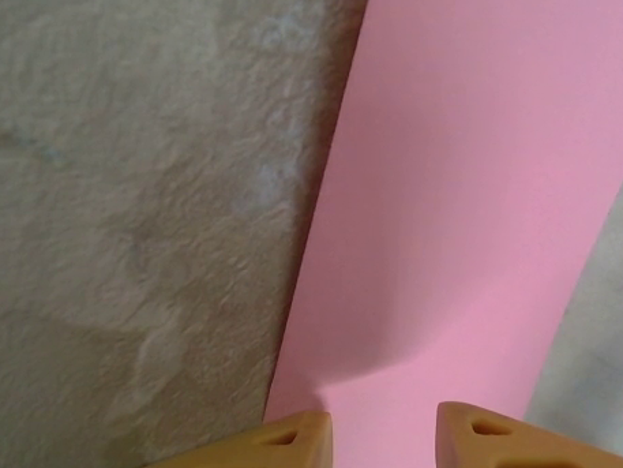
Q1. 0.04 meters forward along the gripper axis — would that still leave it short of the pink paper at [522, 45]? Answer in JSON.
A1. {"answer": false}

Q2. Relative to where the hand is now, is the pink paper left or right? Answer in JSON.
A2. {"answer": "right"}

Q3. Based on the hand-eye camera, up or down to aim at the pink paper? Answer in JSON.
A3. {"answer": "up"}

